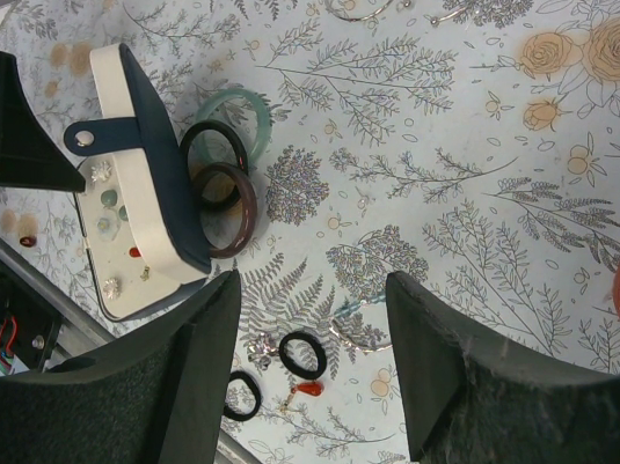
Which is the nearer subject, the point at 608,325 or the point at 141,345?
the point at 141,345

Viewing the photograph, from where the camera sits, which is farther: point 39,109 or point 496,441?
point 39,109

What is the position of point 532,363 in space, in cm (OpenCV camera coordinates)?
(3.6, 2.2, 7.3)

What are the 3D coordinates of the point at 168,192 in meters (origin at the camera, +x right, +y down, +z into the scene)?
(-0.092, -0.026, 0.296)

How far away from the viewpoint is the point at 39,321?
1.583 ft

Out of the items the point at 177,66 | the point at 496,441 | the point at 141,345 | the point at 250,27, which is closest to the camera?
the point at 496,441

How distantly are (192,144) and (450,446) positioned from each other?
0.368 m

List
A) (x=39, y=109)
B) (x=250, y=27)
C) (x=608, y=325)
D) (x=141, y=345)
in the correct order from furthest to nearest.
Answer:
(x=39, y=109)
(x=250, y=27)
(x=608, y=325)
(x=141, y=345)

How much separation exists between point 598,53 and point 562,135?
52mm

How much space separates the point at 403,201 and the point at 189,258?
0.490ft

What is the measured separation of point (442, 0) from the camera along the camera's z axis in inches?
12.17

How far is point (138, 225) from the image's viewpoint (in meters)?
0.260

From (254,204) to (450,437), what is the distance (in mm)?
284

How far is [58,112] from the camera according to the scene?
50.0 centimetres

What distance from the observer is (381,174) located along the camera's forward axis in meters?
0.324

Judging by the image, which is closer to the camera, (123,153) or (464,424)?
(464,424)

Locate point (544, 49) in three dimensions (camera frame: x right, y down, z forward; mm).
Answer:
(147, -115, 278)

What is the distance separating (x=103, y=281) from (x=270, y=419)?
0.190m

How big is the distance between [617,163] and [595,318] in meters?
0.091

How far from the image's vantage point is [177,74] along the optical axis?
16.54 inches

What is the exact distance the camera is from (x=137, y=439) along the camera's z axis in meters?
0.066

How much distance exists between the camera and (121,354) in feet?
0.265

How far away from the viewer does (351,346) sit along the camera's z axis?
1.081ft
